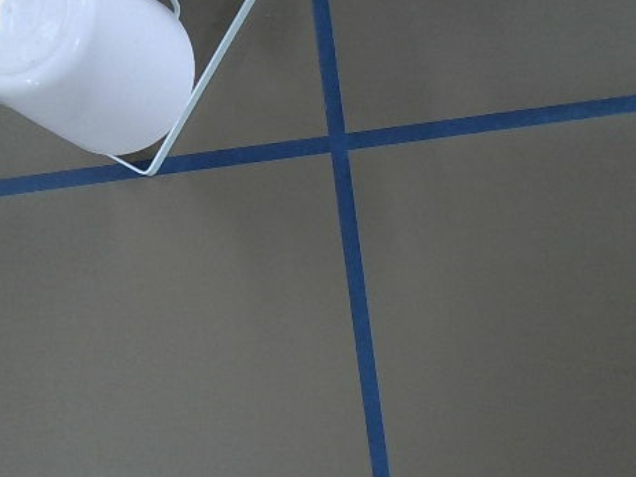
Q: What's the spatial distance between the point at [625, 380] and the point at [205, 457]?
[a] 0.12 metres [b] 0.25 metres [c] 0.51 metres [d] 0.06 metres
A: b
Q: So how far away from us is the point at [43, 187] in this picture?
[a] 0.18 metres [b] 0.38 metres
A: b
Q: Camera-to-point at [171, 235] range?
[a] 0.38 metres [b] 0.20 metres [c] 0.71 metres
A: a
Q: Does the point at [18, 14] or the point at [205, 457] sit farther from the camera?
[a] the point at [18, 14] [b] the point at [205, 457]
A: b
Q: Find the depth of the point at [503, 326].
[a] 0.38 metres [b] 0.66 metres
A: a
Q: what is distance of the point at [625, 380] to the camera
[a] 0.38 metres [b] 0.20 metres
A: a
